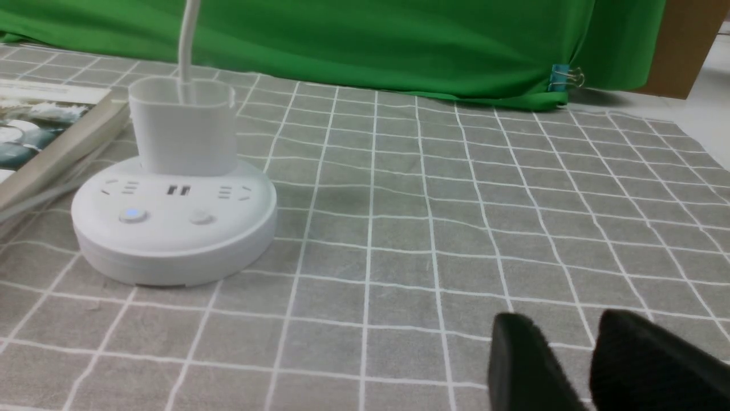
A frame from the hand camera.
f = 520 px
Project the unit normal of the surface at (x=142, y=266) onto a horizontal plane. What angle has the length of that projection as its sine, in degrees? 87 degrees.
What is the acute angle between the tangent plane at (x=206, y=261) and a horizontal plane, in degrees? 84 degrees.
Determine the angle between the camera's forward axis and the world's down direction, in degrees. 56 degrees.
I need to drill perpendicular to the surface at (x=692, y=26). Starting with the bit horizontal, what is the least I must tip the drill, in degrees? 2 degrees.
